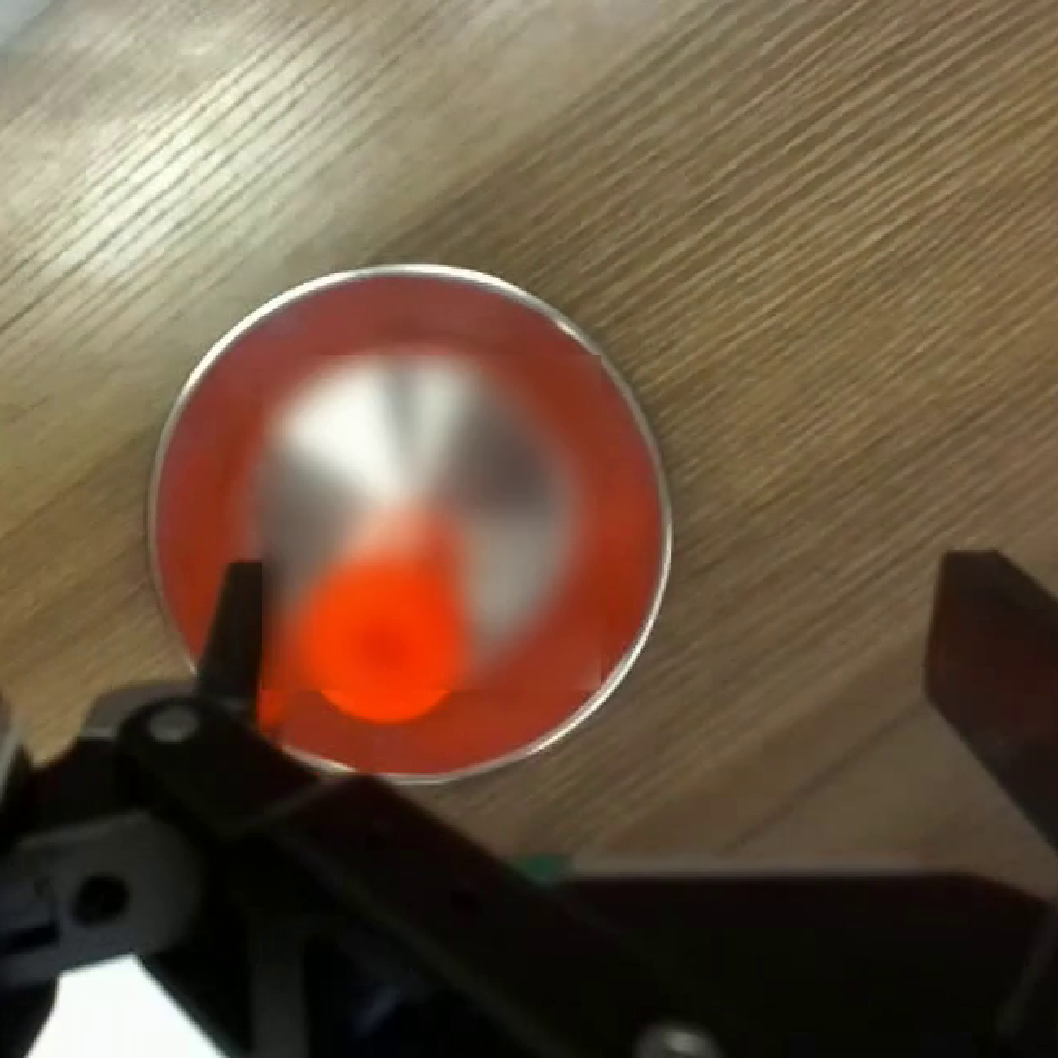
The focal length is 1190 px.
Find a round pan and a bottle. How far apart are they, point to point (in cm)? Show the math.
Round pan: at (607, 425), depth ≈ 31.6 cm
Bottle: at (383, 640), depth ≈ 33.8 cm
Gap across the image ≈ 8.5 cm
Depth gap = 33.8 - 31.6 = 2.2 cm
Distance = √(gap across the image² + depth gap²) = √(8.5² + 2.2²) = 8.8 cm
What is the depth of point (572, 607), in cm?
33.2
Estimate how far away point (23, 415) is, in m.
0.341
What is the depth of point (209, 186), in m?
0.329
